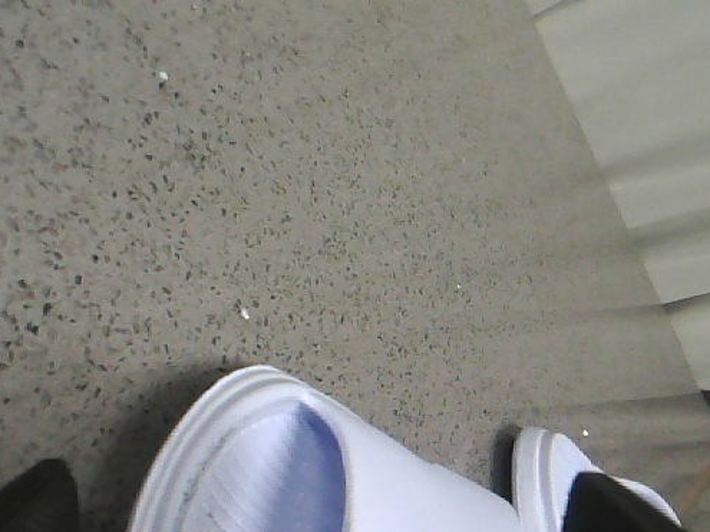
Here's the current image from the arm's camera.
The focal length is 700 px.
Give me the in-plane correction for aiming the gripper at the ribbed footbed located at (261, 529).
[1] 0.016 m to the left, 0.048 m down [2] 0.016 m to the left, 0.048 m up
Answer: [1]
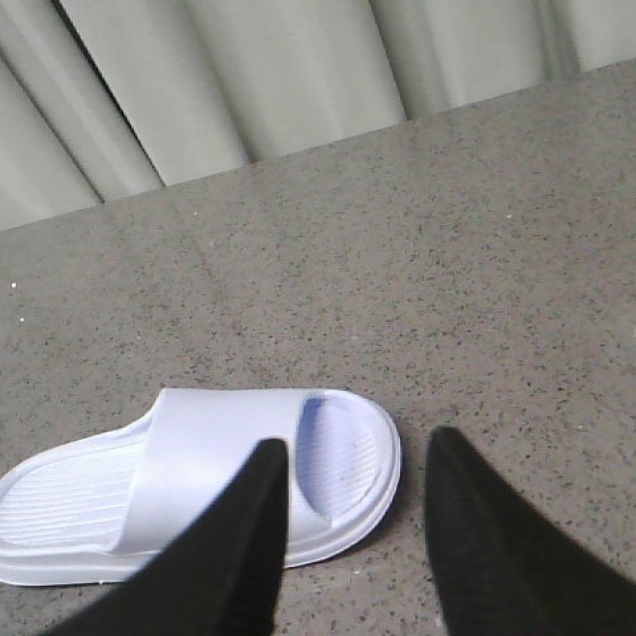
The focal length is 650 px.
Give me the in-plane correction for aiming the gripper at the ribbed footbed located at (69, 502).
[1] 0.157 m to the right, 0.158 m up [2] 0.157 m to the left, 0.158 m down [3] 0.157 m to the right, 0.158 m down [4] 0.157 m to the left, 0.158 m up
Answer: [2]
